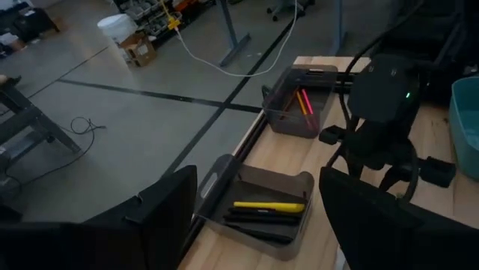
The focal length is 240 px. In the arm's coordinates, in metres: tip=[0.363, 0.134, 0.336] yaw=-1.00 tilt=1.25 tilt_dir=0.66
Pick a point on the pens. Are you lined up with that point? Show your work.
Pens: pixel (266, 212)
Where the gripper would land if lowered straight down: below the image
Error right in the image ≈ -0.044 m
Error up in the image ≈ 0.192 m
Image right, in the arm's axes = (cos(yaw), sin(yaw)) = (cos(-1.00), sin(-1.00)) = (0.540, -0.841)
Image up, in the arm's axes = (-sin(yaw), cos(yaw)) = (0.841, 0.540)
Move = error right × image right + error up × image up = -0.044 × (0.540, -0.841) + 0.192 × (0.841, 0.540) = (0.138, 0.141) m
Target = tip + move = (0.363, 0.134) + (0.138, 0.141) = (0.501, 0.275) m
Distance to move = √(0.138² + 0.141²) = 0.197 m
Lined up (within 0.02 m)? 0.197 ≥ 0.02, so no
